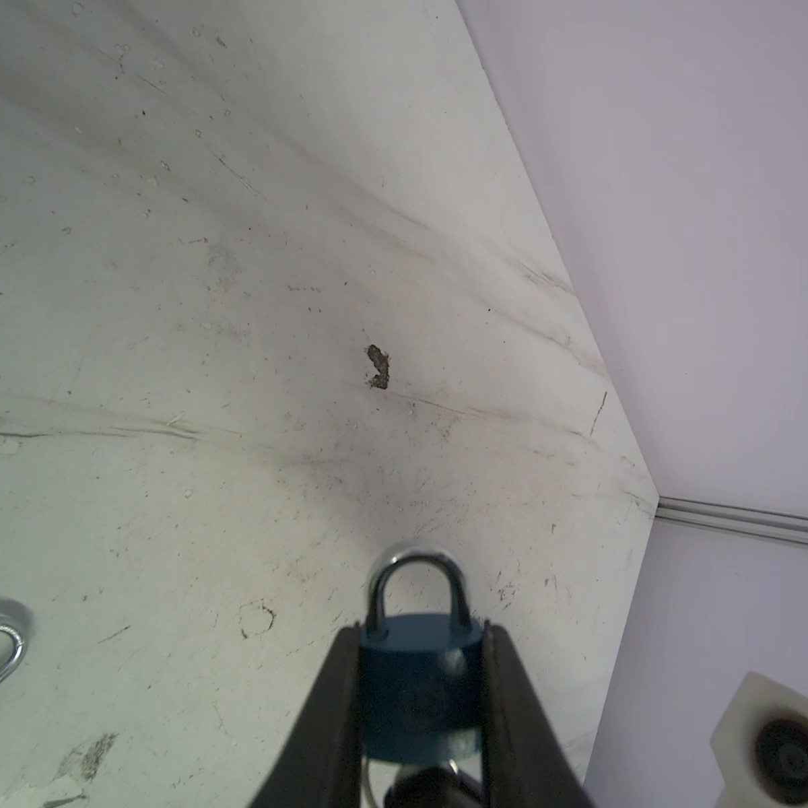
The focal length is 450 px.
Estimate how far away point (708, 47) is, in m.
0.347
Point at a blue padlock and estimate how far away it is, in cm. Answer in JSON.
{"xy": [419, 652], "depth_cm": 8.2}
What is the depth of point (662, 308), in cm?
52.8
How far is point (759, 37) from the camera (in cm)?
32.9
